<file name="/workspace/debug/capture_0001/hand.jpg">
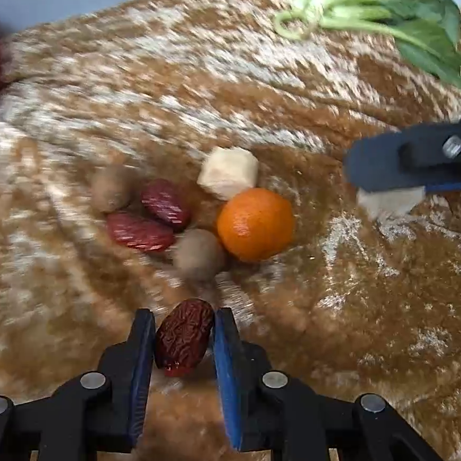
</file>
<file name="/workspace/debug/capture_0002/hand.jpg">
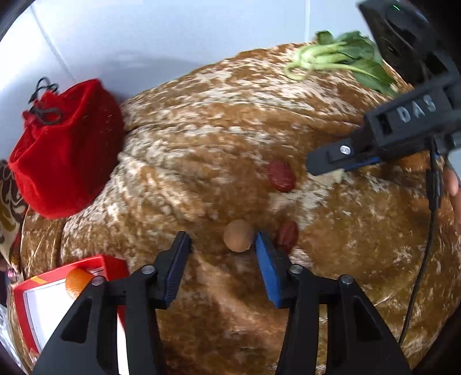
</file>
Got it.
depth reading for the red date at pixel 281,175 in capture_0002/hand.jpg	0.13 meters
